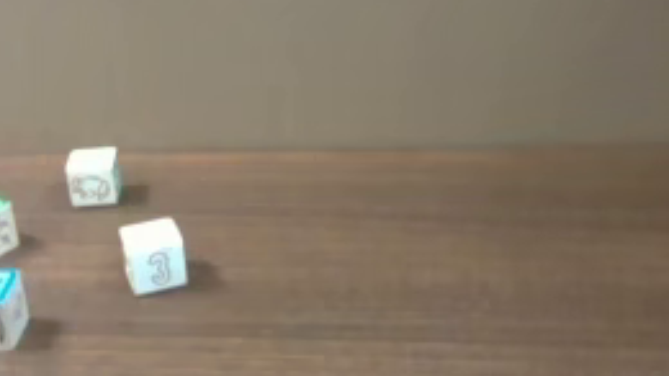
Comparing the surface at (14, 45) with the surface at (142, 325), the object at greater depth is the surface at (14, 45).
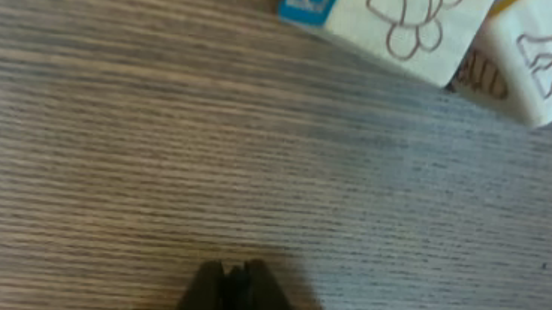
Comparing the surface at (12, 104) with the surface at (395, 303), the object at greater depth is the surface at (395, 303).
